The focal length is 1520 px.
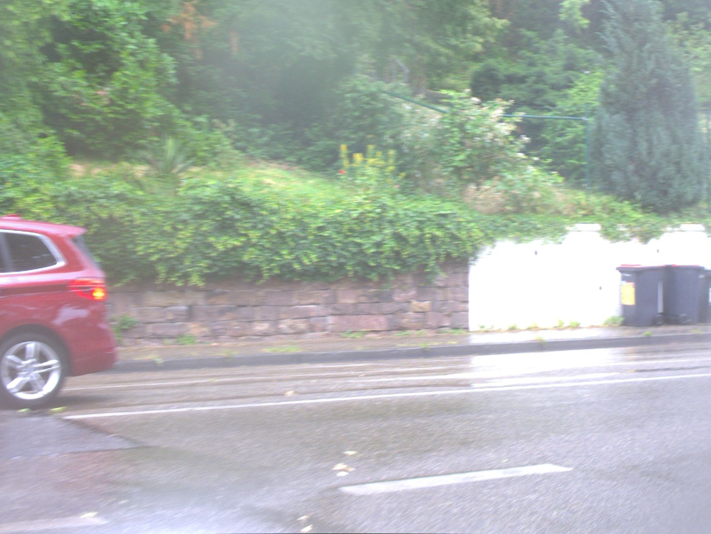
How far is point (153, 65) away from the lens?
2582cm

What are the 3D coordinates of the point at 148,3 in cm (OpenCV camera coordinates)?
(-350, -442, 2568)

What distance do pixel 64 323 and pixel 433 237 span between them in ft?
37.9

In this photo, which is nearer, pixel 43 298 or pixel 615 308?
pixel 43 298

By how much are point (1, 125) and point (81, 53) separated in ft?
13.4

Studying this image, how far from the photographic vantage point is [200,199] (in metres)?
21.7

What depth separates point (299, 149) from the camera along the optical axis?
28.3 meters

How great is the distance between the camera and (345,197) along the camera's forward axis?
2459 centimetres

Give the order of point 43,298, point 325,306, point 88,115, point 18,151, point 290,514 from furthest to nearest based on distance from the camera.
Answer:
point 88,115, point 325,306, point 18,151, point 43,298, point 290,514

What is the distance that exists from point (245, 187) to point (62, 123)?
471 centimetres

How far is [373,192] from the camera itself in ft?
76.4

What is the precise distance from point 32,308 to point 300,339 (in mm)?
10293

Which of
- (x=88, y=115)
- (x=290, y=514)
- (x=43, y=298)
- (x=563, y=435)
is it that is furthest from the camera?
(x=88, y=115)

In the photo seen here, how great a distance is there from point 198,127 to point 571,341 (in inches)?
304

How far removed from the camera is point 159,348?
21198 millimetres

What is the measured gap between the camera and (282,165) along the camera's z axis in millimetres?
27337

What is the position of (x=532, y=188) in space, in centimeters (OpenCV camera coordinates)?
(288, -128, 2489)

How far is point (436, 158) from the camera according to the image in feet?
84.5

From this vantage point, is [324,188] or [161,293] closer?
[161,293]

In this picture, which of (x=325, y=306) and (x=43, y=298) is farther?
(x=325, y=306)

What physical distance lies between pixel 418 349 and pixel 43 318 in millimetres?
9328

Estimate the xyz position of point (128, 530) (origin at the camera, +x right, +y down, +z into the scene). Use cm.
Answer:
(-113, 130, 756)

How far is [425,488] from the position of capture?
8695 mm
